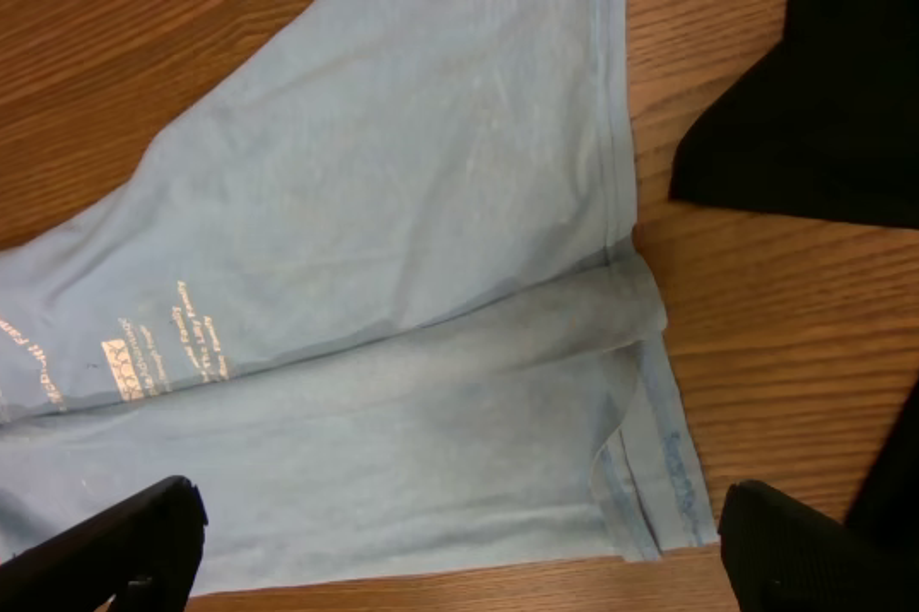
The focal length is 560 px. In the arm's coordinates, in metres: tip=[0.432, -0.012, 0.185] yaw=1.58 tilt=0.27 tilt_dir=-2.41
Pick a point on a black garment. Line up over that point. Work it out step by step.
Black garment: at (854, 134)
Going straight down, the gripper lands at: (533, 292)
Offset right in the image ~ 0.131 m
Offset up in the image ~ 0.075 m
Image right, in the arm's axes = (cos(yaw), sin(yaw)) = (cos(1.58), sin(1.58)) = (-0.009, 1.000)
Image up, in the arm's axes = (-sin(yaw), cos(yaw)) = (-1.000, -0.009)
Move = offset right * image right + offset up * image up = 0.131 * (-0.009, 1.000) + 0.075 * (-1.000, -0.009) = (-0.076, 0.130) m
Target = tip + move = (0.432, -0.012) + (-0.076, 0.130) = (0.356, 0.118) m
Distance to move = sqrt((-0.076)**2 + 0.130**2) = 0.151 m
Lined up already (within 0.02 m)? 0.151 >= 0.02, so no
